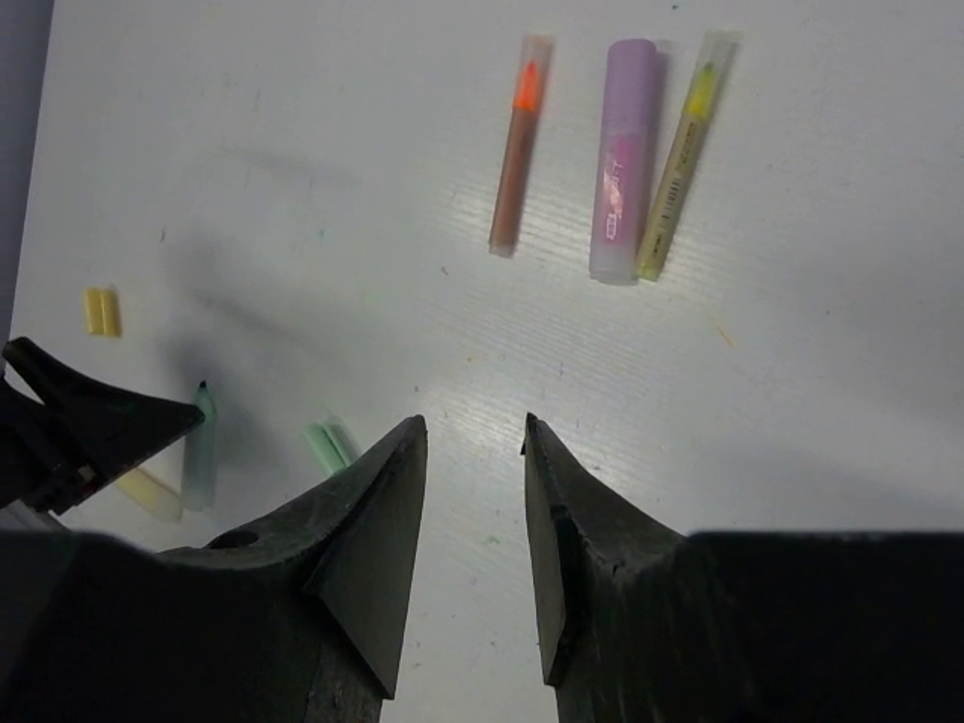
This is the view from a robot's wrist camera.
<question>Splitting the image down the middle and listing items per half, on which half's list, right or left, does the mint-green pen @ x=199, y=451 appear?
A: left B: right</question>
<answer>A</answer>
<question>If I tell you to grab whichever is farther right in the image, which do you take, the orange pen @ x=536, y=45 or the mint-green pen @ x=199, y=451?
A: the orange pen B: the mint-green pen</question>
<answer>A</answer>
